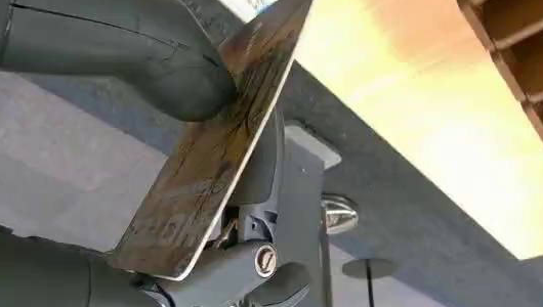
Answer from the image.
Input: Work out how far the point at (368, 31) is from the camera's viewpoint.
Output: About 29.1 centimeters
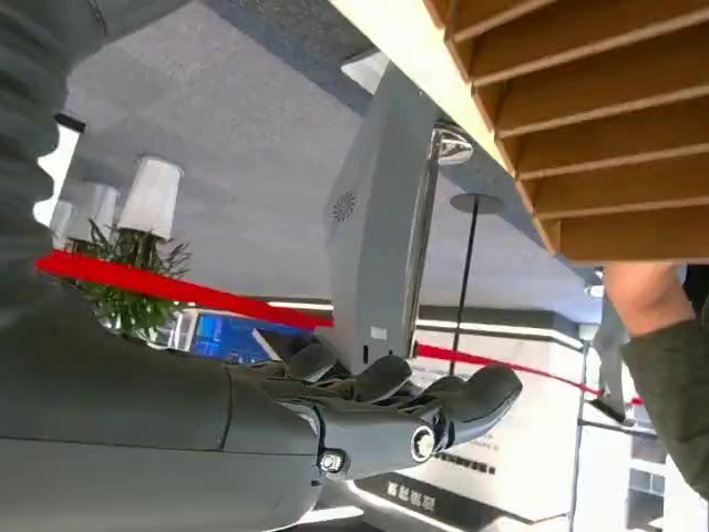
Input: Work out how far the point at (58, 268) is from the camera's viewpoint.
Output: About 101.2 centimeters
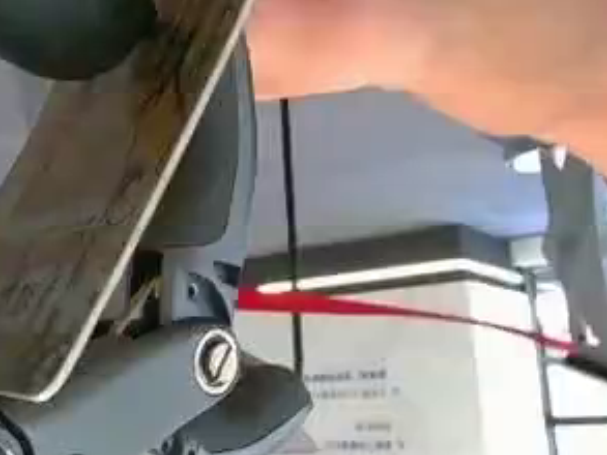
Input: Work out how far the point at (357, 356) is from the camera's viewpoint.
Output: About 541.6 centimeters
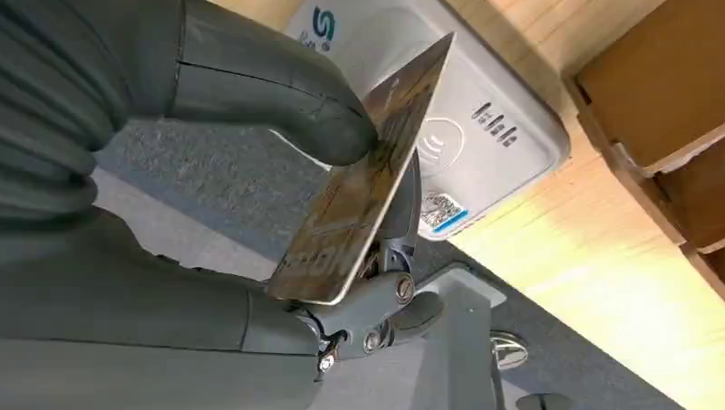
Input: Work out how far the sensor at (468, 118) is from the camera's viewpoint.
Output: About 16.1 centimeters
